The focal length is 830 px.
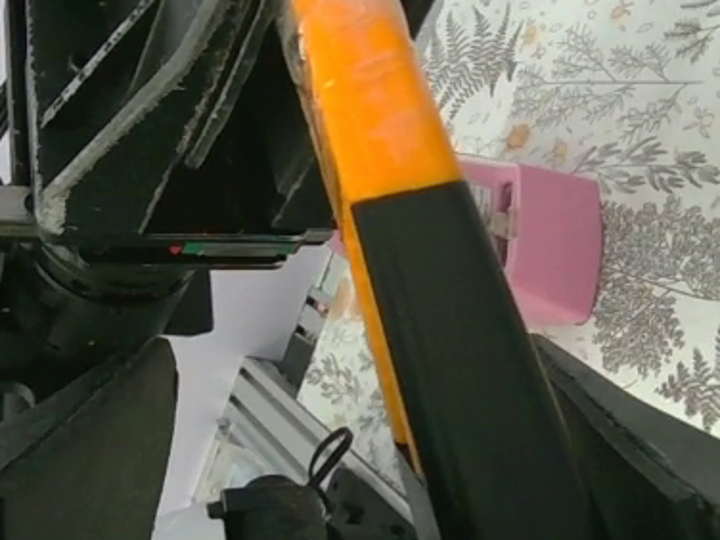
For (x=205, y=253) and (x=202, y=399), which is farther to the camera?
(x=202, y=399)

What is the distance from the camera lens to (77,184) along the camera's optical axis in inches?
5.99

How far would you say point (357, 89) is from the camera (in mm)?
107

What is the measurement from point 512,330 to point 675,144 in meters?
0.44

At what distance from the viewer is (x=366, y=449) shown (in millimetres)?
650

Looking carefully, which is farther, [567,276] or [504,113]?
[504,113]

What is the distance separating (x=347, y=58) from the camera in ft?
0.36

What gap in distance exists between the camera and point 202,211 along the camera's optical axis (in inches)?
6.99

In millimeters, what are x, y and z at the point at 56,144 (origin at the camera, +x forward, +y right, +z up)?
(167, -62, 26)

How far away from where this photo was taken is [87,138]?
166 millimetres

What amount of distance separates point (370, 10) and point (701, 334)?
388 millimetres

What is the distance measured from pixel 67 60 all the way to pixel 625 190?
40.6cm

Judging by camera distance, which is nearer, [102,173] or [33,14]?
[102,173]

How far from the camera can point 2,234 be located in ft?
0.57

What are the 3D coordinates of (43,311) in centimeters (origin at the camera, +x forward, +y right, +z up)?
(26.2, -10.1, -1.3)

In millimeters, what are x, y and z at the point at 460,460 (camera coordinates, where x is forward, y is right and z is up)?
(86, 10, -20)

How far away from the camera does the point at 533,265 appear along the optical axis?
1.597 ft

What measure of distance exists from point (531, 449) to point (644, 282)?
424 millimetres

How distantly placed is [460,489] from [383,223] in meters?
0.03

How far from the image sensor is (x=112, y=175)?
0.497 feet

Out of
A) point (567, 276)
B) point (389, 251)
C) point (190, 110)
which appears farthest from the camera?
point (567, 276)

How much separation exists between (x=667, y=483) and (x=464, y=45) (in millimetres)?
628

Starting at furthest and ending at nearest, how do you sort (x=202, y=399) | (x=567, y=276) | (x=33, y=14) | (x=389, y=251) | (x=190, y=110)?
(x=202, y=399), (x=567, y=276), (x=33, y=14), (x=190, y=110), (x=389, y=251)
